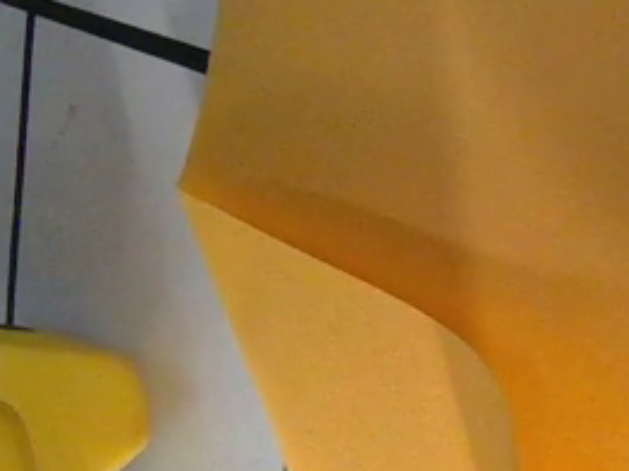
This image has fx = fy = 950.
Please tell me the depth of the spot at pixel (252, 104) as seen from the camera. In centimeters, please. Round it. Answer in a sentence.
=> The distance from the camera to the spot at pixel (252, 104) is 15 cm.
I want to know how far the spot at pixel (591, 144) is from the camera. In centimeters, please. Round it. Answer in a sentence.
=> Relative to the camera, the spot at pixel (591, 144) sits at a depth of 10 cm.
How much depth separates the spot at pixel (161, 388) from the spot at pixel (8, 154) in centimeters? Round it. Answer in a sentence.
=> Behind the spot at pixel (161, 388), at a greater camera distance, sits the spot at pixel (8, 154), by 4 cm.
When you look at this picture and think about how far things are from the camera, which would you say is nearer, the spot at pixel (355, 96) or the spot at pixel (199, 245)? Answer in a sentence.
=> Depth-wise, of the spot at pixel (355, 96) and the spot at pixel (199, 245), the nearer is the spot at pixel (355, 96).
does the spot at pixel (443, 307) exceed 5.4 cm in distance from the camera
=> yes
distance from the spot at pixel (443, 307) to the spot at pixel (8, 154) in centimeters? Round it. Answer in a sentence.
=> The estimated distance from the spot at pixel (8, 154) to the spot at pixel (443, 307) is 13 cm.
How far would I have to move to get from the spot at pixel (252, 104) to the spot at pixel (591, 144) in a straight line in centimeters? Round it. Answer in a sentence.
=> The spot at pixel (252, 104) and the spot at pixel (591, 144) are 6 cm apart.
